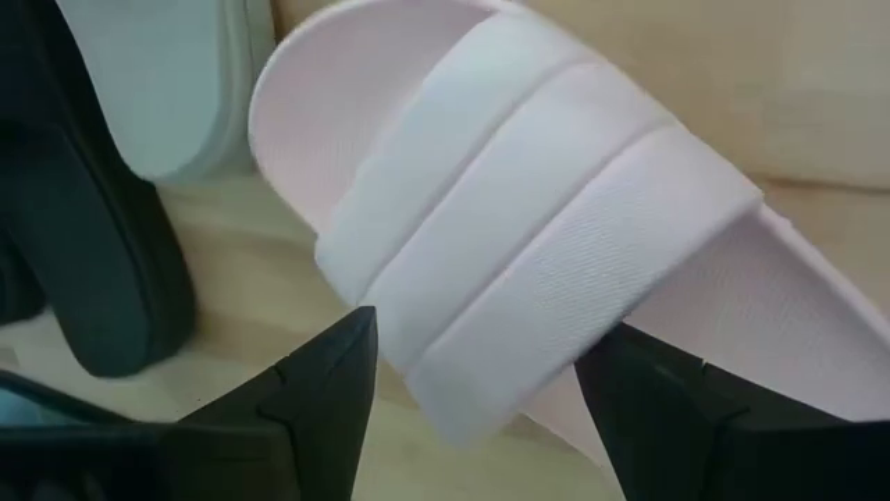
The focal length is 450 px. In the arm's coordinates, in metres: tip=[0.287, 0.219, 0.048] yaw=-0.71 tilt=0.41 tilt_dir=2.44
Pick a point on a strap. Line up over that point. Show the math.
Strap: pixel (558, 265)
Going straight down, the gripper lands at: (486, 326)
Error right in the picture ~ 0.015 m
Error up in the picture ~ 0.017 m
Picture right, in the arm's axes = (cos(yaw), sin(yaw)) = (cos(-0.71), sin(-0.71)) = (0.758, -0.652)
Picture up, in the arm's axes = (-sin(yaw), cos(yaw)) = (0.652, 0.758)
Move = error right * picture right + error up * picture up = 0.015 * (0.758, -0.652) + 0.017 * (0.652, 0.758) = (0.022, 0.003) m
Goal = tip + move = (0.287, 0.219) + (0.022, 0.003) = (0.309, 0.222) m
Length of the move = sqrt(0.022**2 + 0.003**2) = 0.022 m
Lined up before the move (within 0.02 m)? 0.022 >= 0.02, so no
